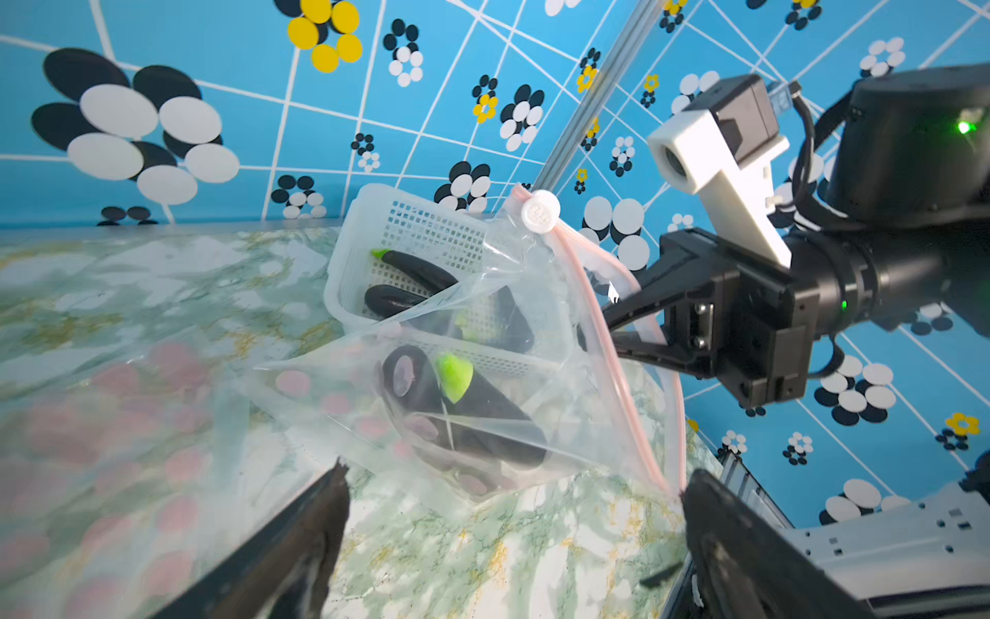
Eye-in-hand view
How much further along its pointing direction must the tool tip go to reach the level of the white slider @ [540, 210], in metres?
0.09

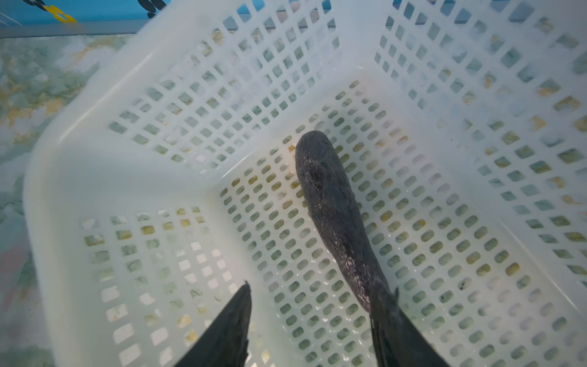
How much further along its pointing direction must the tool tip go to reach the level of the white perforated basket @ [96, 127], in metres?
0.06

